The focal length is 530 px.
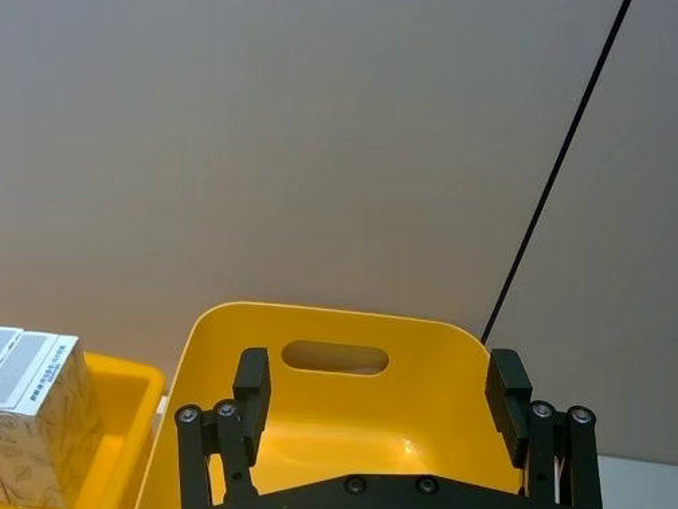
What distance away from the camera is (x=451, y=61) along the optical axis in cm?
28.1

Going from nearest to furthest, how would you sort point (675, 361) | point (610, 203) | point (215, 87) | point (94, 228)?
point (215, 87) → point (610, 203) → point (94, 228) → point (675, 361)

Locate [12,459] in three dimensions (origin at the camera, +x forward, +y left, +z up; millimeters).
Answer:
(305, 189, -120)

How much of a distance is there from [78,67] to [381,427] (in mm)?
335

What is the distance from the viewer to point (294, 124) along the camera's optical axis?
30.6cm

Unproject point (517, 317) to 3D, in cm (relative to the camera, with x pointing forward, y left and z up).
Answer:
(37.9, -12.9, -4.6)

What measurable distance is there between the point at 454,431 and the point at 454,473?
3.0cm

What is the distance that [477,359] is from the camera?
373 mm

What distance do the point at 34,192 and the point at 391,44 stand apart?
0.797 ft

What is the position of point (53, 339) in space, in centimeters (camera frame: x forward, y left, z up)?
(32.5, 17.6, -5.2)

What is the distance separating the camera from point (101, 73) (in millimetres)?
294

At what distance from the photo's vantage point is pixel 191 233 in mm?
352

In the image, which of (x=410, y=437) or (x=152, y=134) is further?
(x=410, y=437)

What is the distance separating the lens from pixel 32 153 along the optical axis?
12.77 inches

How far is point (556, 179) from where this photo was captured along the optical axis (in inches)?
12.46

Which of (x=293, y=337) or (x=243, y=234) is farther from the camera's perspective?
(x=293, y=337)

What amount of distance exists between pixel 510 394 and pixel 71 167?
0.294 metres

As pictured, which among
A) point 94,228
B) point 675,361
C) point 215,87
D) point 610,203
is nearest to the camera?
point 215,87

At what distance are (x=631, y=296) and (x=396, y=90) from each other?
0.727 ft

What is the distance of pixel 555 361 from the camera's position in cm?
40.2

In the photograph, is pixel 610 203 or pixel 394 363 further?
pixel 394 363

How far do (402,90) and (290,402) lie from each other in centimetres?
25.3

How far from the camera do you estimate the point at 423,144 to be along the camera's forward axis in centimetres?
30.9
